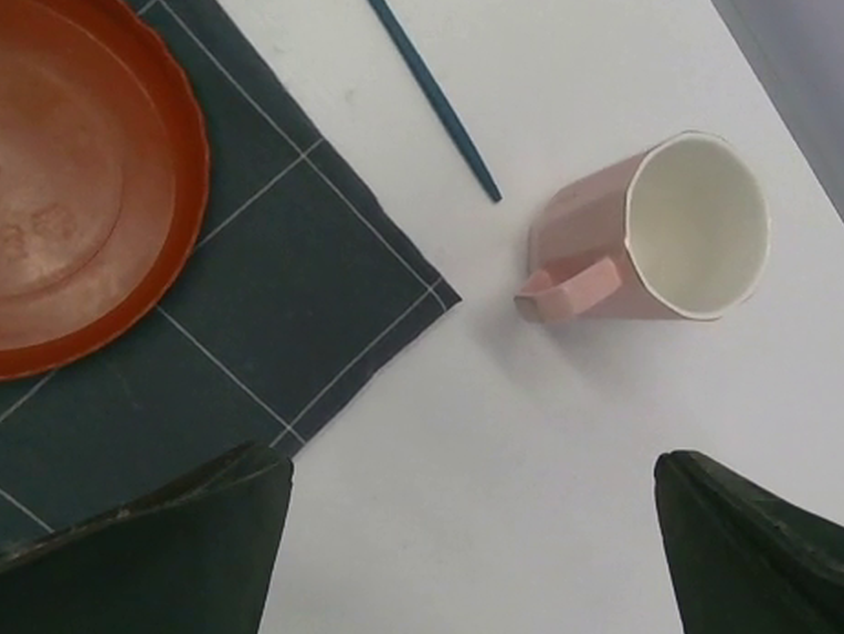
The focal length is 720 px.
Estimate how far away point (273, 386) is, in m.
0.34
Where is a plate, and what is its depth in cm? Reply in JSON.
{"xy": [57, 150], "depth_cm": 29.8}
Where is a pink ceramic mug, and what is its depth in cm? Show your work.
Pixel: (658, 236)
Opposite edges: (532, 229), (768, 224)
Size in the image = √((768 - 532)² + (229 - 224)²) = 236 px
Real size ≈ 11.6 cm
Depth = focal length × real size / size in the image = 720 × 11.6 / 236 = 35.4 cm
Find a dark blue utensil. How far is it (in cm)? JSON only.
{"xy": [455, 128], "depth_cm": 38.4}
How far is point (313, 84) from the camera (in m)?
0.35
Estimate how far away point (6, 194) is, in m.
0.29
